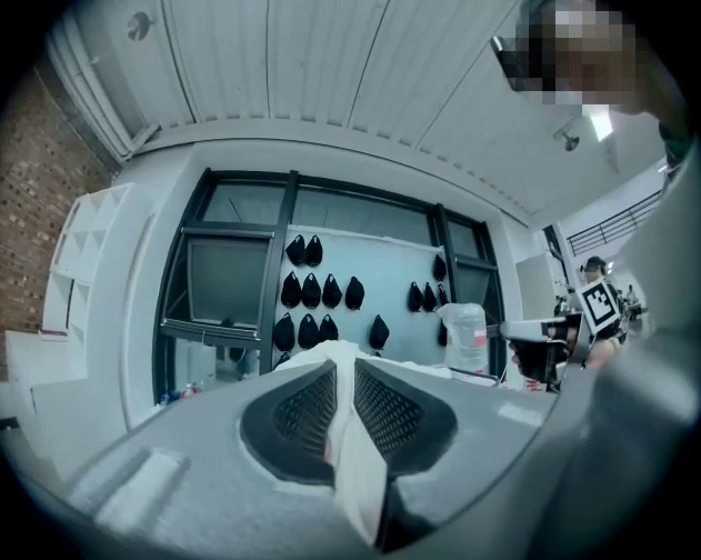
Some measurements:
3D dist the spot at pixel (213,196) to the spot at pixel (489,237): 12 ft
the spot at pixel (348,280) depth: 5 ft
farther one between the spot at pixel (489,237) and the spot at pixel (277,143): the spot at pixel (489,237)
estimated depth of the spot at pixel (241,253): 4 ft
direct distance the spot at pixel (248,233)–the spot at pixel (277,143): 3 ft
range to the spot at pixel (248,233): 4 ft
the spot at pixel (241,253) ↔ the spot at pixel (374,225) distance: 4 ft
